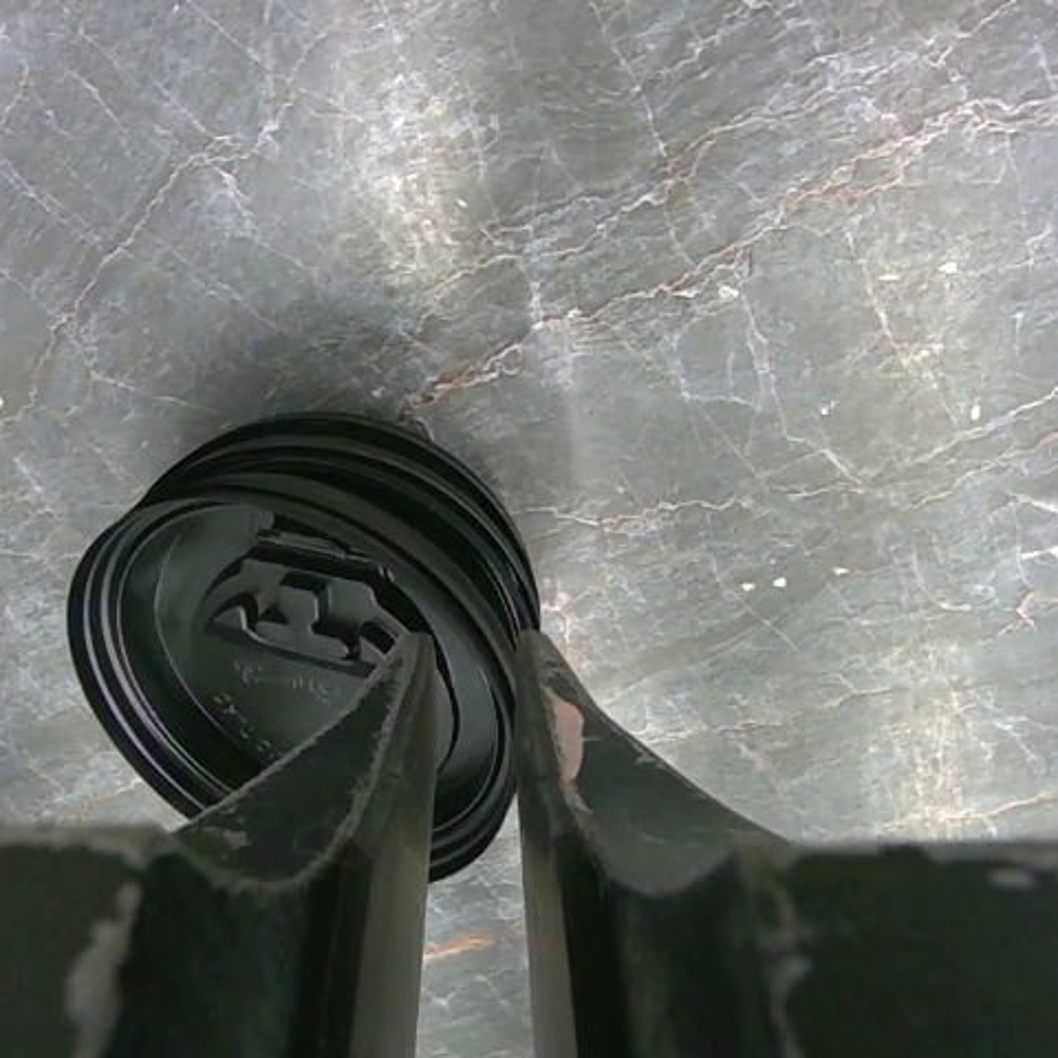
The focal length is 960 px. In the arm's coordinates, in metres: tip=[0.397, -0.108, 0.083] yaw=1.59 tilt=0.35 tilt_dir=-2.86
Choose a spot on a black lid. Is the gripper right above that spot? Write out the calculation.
Black lid: pixel (316, 541)
Where the gripper would land: (504, 451)
Gap right in the picture ≈ -0.032 m
Gap up in the picture ≈ 0.001 m
Picture right, in the arm's axes = (cos(yaw), sin(yaw)) = (cos(1.59), sin(1.59)) = (-0.019, 1.000)
Picture up, in the arm's axes = (-sin(yaw), cos(yaw)) = (-1.000, -0.019)
Move = gap right · picture right + gap up · picture up = -0.032 · (-0.019, 1.000) + 0.001 · (-1.000, -0.019) = (0.000, -0.032) m
New position = tip + move = (0.397, -0.108) + (0.000, -0.032) = (0.397, -0.140) m
Distance to move = √(0.000² + (-0.032)²) = 0.032 m
Lined up (within 0.02 m)? 0.032 ≥ 0.02, so no
